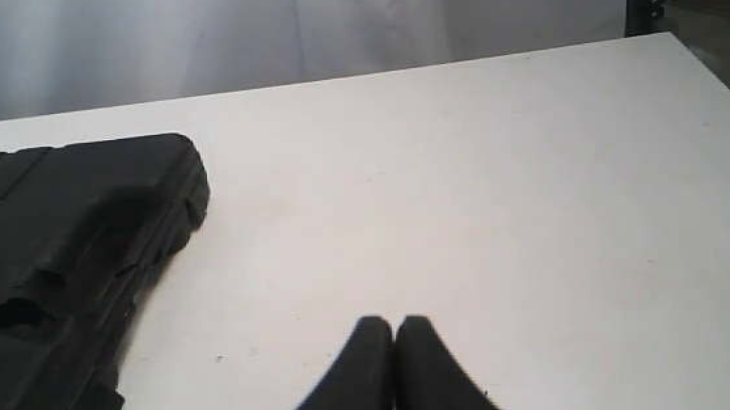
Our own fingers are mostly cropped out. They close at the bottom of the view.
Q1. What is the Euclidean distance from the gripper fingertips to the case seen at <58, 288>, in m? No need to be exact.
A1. Approximately 0.32 m.

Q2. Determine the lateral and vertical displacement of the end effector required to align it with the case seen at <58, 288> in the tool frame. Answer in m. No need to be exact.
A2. 0.19 m to the left / 0.09 m down.

